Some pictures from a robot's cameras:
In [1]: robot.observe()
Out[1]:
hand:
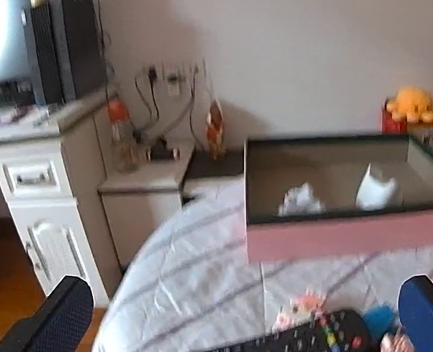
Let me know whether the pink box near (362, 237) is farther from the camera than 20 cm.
yes

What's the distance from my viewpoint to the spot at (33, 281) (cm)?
143.8 cm

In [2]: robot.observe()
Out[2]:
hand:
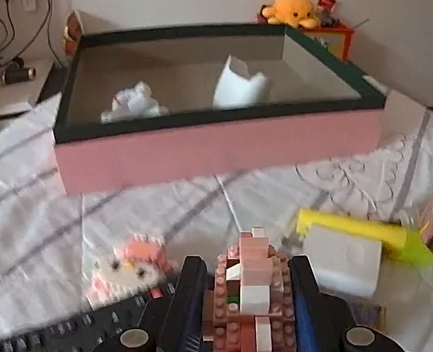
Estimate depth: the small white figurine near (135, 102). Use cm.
29.1 cm

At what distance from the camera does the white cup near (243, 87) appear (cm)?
32.0 cm

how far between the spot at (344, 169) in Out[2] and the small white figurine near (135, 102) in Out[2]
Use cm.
18.5 cm

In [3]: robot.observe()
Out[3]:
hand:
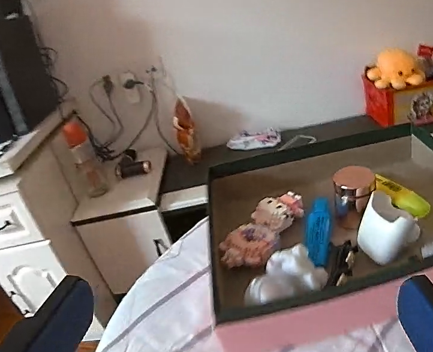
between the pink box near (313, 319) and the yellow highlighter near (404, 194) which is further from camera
the yellow highlighter

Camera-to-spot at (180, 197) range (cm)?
114.5 cm

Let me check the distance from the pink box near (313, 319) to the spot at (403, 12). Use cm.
134.0 cm

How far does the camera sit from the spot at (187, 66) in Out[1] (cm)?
142.0 cm

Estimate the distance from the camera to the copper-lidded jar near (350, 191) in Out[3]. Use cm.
34.7 cm

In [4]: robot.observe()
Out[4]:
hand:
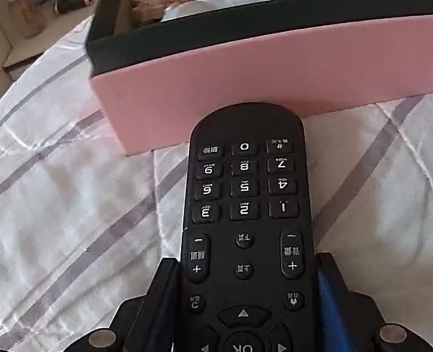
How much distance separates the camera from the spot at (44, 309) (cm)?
12.0 cm

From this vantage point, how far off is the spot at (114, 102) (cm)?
14.3 cm

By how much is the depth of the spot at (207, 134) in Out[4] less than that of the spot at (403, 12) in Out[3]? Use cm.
103.6 cm

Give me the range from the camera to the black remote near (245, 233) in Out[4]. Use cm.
11.5 cm

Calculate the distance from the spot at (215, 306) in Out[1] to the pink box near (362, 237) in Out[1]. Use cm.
17.0 cm

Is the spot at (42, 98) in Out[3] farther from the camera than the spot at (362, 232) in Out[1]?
yes

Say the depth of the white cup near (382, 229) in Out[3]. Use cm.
29.7 cm

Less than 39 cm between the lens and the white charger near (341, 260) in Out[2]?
yes

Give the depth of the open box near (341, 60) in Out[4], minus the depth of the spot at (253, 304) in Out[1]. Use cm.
-18.6 cm

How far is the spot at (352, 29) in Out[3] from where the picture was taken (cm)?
121.6 cm

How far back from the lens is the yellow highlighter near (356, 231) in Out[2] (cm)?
22.3 cm

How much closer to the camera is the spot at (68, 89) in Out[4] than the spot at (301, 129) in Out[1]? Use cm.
128.1 cm

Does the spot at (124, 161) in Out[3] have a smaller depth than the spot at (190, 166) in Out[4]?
no

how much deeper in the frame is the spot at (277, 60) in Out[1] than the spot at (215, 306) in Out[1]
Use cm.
105.4 cm

